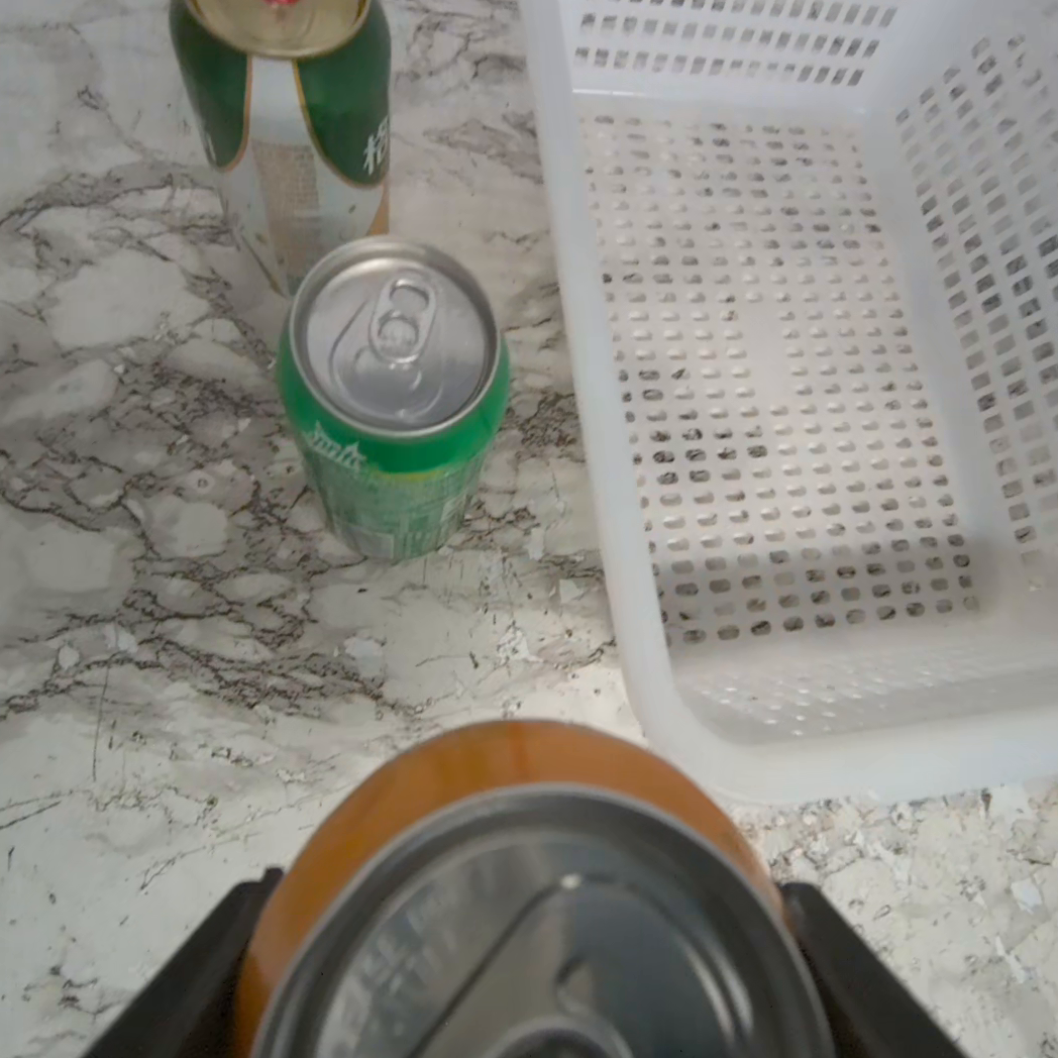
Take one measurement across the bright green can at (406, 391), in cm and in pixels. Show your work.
True span ≈ 5.9 cm
Endpoints: (291, 430), (506, 359)
Span in the image = √((506 - 291)² + (430 - 359)²) = 226 px
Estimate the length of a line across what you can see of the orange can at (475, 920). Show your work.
True span ≈ 5.3 cm
Endpoints: (259, 920), (783, 921)
Span in the image = √((783 - 259)² + (921 - 920)²) = 524 px
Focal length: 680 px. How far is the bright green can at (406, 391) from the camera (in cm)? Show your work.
Depth = focal length × true span / span in the image = 680 × 5.9 / 226 = 17.8 cm
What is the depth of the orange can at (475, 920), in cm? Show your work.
Depth = focal length × true span / span in the image = 680 × 5.3 / 524 = 6.9 cm
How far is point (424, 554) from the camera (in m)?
0.274
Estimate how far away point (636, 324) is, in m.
0.320
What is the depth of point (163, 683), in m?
0.249
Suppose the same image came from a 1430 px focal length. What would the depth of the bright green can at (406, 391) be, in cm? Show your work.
Depth = focal length × true span / span in the image = 1430 × 5.9 / 226 = 37.3 cm
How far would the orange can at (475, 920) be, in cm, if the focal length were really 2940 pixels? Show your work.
Depth = focal length × true span / span in the image = 2940 × 5.3 / 524 = 29.7 cm
